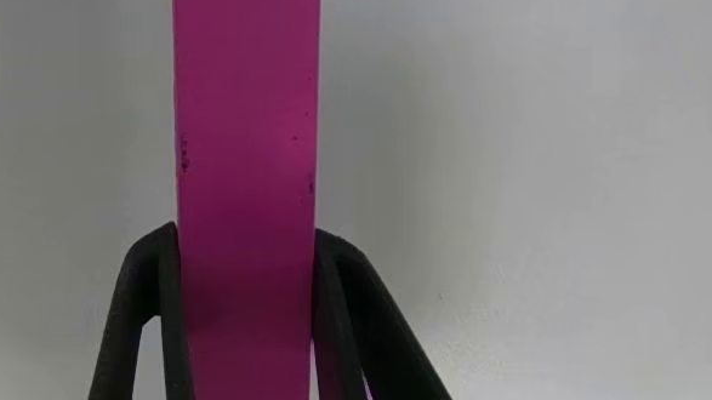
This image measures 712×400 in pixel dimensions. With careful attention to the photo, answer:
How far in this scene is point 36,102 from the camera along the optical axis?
14.3cm

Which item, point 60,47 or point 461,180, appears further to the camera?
point 461,180

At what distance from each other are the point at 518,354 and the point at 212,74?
0.10 metres

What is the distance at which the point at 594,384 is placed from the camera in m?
0.18

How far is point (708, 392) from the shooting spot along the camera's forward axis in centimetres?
18.6

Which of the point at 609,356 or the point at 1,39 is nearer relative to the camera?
the point at 1,39

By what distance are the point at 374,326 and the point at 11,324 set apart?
0.264 feet

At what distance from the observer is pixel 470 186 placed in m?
0.17

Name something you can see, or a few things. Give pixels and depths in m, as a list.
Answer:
- magenta strip [245,101]: 0.108 m

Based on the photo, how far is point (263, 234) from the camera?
113 millimetres

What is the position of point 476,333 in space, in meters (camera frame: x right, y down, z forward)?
(0.024, 0.028, 0.171)

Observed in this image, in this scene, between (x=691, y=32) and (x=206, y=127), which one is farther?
(x=691, y=32)

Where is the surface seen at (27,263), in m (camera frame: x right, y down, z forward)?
(-0.065, 0.012, 0.146)

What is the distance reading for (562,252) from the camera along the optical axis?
17.2 cm

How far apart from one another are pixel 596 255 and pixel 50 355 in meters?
0.11

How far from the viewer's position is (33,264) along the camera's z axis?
0.15 metres

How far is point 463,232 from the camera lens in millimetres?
167

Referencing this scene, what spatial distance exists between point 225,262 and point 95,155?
5.0cm
